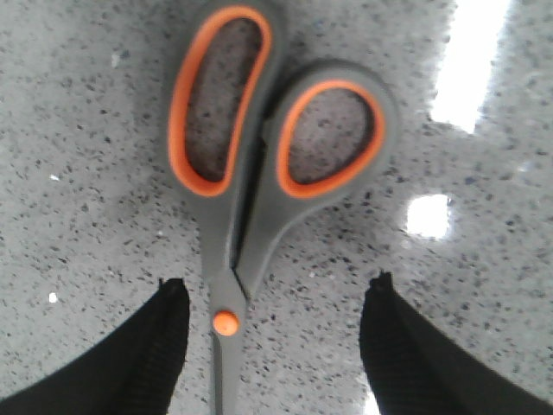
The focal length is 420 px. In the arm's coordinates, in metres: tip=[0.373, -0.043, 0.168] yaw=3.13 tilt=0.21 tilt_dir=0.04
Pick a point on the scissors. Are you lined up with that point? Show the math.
Scissors: at (243, 211)
Going straight down, the gripper lands at: (302, 228)
Error right in the picture ≈ -0.021 m
Error up in the picture ≈ 0.009 m
Picture right, in the arm's axes = (cos(yaw), sin(yaw)) = (cos(3.13), sin(3.13)) = (-1.000, 0.012)
Picture up, in the arm's axes = (-sin(yaw), cos(yaw)) = (-0.012, -1.000)
Move = error right * picture right + error up * picture up = -0.021 * (-1.000, 0.012) + 0.009 * (-0.012, -1.000) = (0.021, -0.009) m
Goal = tip + move = (0.373, -0.043) + (0.021, -0.009) = (0.394, -0.052) m
Distance to move = sqrt(0.021^2 + (-0.009)^2) = 0.023 m
Lined up (within 0.02 m)? 0.023 >= 0.02, so no
